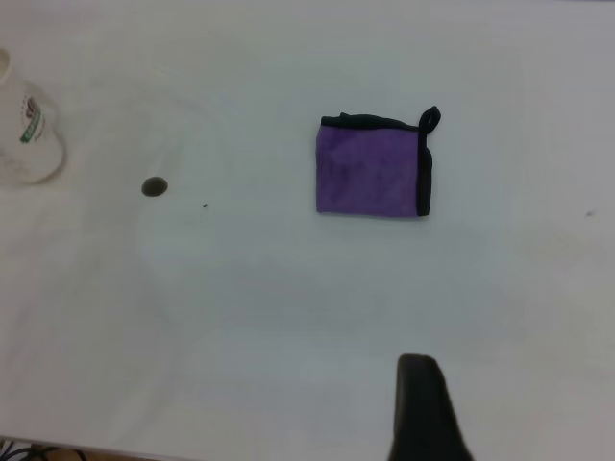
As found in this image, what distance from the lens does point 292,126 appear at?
635 millimetres

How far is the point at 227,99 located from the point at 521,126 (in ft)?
1.05

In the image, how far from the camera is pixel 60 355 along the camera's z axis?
1.683 feet

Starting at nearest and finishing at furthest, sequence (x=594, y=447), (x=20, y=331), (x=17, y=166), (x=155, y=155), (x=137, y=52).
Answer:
(x=594, y=447), (x=20, y=331), (x=17, y=166), (x=155, y=155), (x=137, y=52)

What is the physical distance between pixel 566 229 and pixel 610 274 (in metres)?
0.06

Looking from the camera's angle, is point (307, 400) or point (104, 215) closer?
point (307, 400)

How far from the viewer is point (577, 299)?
0.50 m

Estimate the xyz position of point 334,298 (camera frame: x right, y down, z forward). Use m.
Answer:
(0.029, 0.056, 0.521)

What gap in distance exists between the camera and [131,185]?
608 mm

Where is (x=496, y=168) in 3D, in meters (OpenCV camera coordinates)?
(0.193, -0.067, 0.584)

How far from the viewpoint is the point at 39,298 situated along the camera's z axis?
21.46 inches

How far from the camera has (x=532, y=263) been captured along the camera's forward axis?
525 millimetres

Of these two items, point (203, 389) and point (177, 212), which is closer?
point (203, 389)

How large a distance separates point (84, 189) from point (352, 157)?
0.28 metres

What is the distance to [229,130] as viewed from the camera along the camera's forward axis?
0.64 meters

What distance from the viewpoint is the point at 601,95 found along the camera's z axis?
623mm

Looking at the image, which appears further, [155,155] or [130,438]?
[155,155]

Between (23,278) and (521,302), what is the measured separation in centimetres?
45.5

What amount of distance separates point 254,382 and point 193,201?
0.20 meters

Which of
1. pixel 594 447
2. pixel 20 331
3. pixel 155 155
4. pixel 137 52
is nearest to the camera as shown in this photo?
pixel 594 447

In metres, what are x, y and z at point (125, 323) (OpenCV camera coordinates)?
(-0.158, 0.078, 0.525)

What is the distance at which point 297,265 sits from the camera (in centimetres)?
54.2

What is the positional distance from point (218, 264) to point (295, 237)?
0.253 ft
